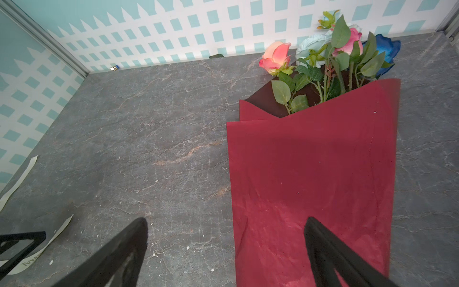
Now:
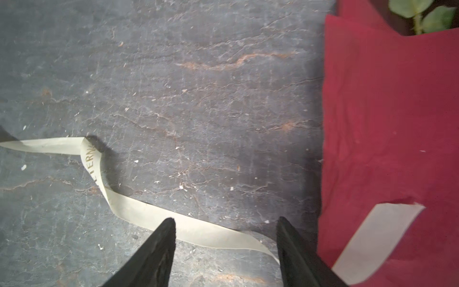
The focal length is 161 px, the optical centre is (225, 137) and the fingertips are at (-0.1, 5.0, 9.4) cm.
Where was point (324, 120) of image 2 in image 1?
[232, 185]
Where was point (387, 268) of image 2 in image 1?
out of view
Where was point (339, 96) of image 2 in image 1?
[242, 167]
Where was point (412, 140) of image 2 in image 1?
[290, 186]
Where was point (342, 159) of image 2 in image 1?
[249, 209]
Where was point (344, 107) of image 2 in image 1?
[246, 173]
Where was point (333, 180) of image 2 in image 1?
[243, 227]
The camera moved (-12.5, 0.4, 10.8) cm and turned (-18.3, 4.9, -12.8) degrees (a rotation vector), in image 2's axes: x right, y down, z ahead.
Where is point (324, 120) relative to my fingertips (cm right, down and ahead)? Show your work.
Same point in image 1: (232, 185)
Lens distortion: small
With the camera's turn undone = (232, 185) rotated by (18.3, -4.9, 12.8) degrees = (213, 131)
Parallax in x = 213 - 324 = -111 px
Pixels from centre = 213 - 225 = -12 px
Depth = (focal length · move right - pixels from centre · move ahead) / parallax = (161 · (-12.5) - (-12) · 10.8) / (-111) = (-2012.5 - (-129.6)) / (-111) = -1882.9 / (-111) = 17.0 cm
Right of the camera ≈ 10.5 cm
Down from the camera ≈ -1.6 cm
Offset = (right, down, depth) - fingertips = (10.5, -1.6, 17.0) - (-0.1, 5.0, 9.4) = (10.6, -6.6, 7.6) cm
Between the fingers? no
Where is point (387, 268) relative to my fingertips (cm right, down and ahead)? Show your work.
Same point in image 1: out of view, so can't triangulate
Depth ≈ 14.9 cm
Right of the camera ≈ 15.0 cm
Down from the camera ≈ 11.4 cm
Offset = (right, down, depth) - fingertips = (15.0, 11.4, 14.9) - (-0.1, 5.0, 9.4) = (15.1, 6.4, 5.5) cm
Between the fingers? no
